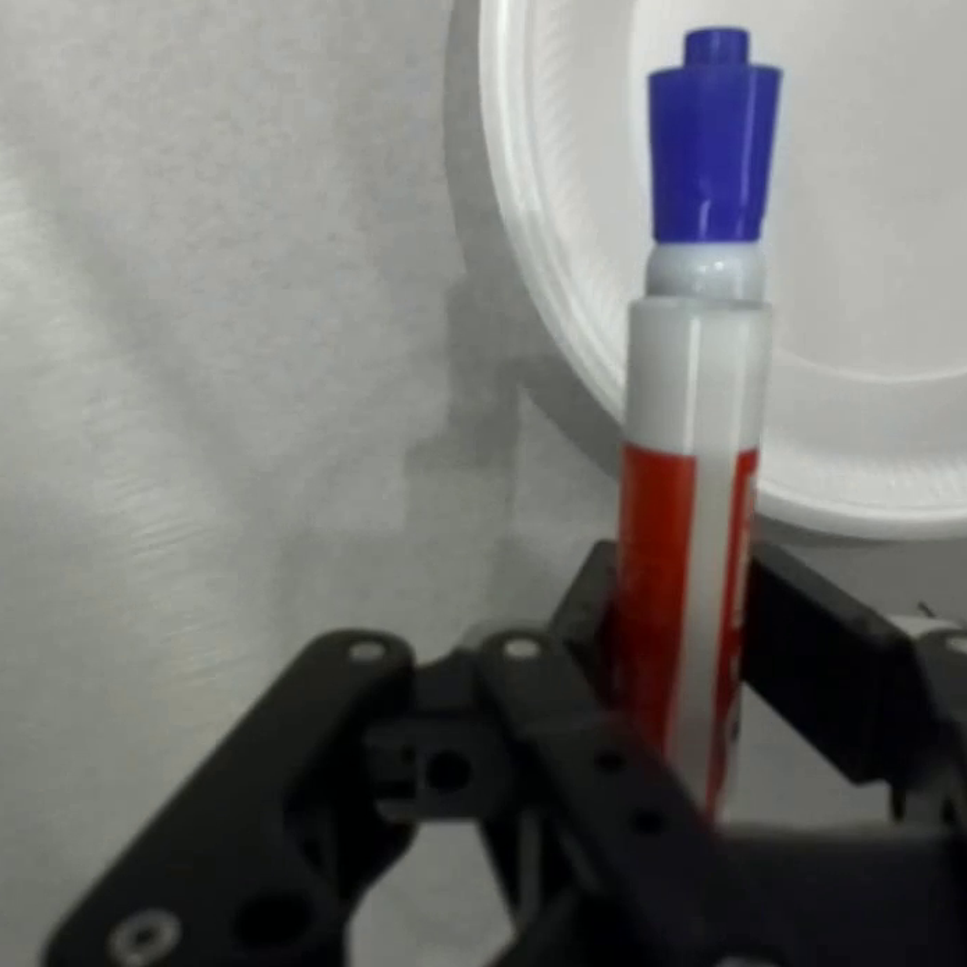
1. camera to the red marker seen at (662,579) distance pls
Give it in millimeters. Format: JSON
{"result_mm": 139}
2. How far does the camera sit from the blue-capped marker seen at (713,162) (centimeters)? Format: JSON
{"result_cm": 12.7}
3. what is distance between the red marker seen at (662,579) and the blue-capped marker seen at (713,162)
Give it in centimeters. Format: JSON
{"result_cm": 5.5}
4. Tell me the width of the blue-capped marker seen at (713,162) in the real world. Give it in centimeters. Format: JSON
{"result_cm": 1.8}
